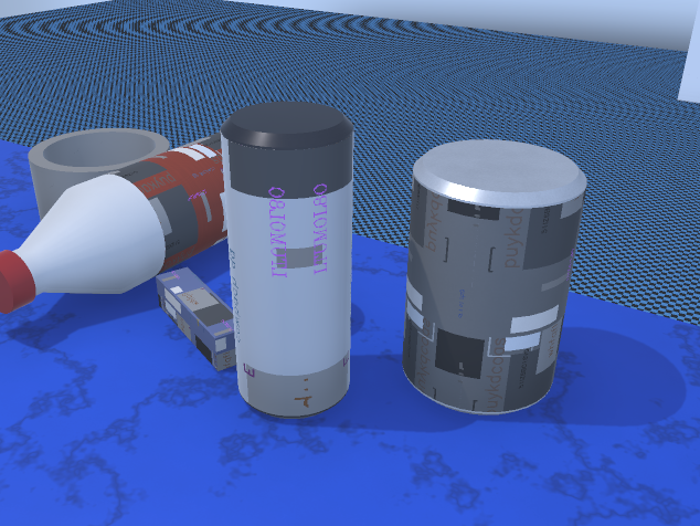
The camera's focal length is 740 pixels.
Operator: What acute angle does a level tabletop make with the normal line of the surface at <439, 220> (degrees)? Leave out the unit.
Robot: 0
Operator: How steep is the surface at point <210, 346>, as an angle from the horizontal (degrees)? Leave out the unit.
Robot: 90
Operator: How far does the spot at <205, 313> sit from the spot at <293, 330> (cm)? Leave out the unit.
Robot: 8.3
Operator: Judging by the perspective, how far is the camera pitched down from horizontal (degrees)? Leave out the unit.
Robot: 28
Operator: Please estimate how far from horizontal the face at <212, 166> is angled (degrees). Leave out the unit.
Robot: 38
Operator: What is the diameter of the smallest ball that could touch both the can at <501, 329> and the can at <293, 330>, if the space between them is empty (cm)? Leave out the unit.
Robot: 2.7
